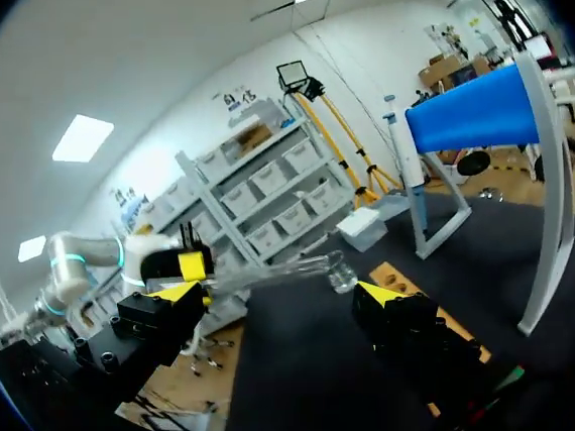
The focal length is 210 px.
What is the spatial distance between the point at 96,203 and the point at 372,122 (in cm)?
404.2

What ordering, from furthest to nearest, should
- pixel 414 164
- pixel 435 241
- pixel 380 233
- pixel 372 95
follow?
pixel 372 95 → pixel 380 233 → pixel 435 241 → pixel 414 164

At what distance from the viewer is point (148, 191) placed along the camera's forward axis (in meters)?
2.273

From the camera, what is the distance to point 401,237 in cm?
47.8

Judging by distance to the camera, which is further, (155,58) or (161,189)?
(161,189)

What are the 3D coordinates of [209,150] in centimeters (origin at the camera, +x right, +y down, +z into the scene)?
(-71.8, -59.4, 180.8)

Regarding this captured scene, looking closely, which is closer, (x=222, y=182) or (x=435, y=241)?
(x=435, y=241)

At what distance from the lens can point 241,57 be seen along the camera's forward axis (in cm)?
210.0

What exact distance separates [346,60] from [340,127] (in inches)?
40.39

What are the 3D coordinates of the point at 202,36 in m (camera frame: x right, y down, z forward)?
(-0.803, -1.722, 1.387)

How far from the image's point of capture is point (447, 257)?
0.312 m

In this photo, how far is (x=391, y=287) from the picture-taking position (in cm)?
25.9

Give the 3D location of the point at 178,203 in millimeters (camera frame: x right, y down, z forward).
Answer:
(-1061, -113, 1876)

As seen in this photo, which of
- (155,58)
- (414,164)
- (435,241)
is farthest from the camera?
(155,58)

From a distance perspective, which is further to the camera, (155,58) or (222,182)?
(222,182)

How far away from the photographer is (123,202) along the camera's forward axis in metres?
2.269

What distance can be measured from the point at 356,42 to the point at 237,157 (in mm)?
2373

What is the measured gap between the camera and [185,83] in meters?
1.928

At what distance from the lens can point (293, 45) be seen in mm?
2103

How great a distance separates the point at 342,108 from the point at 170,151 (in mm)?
2129

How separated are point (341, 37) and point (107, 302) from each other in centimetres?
493.9

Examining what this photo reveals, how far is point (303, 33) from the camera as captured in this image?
2.073 m

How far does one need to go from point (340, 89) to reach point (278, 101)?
775 mm
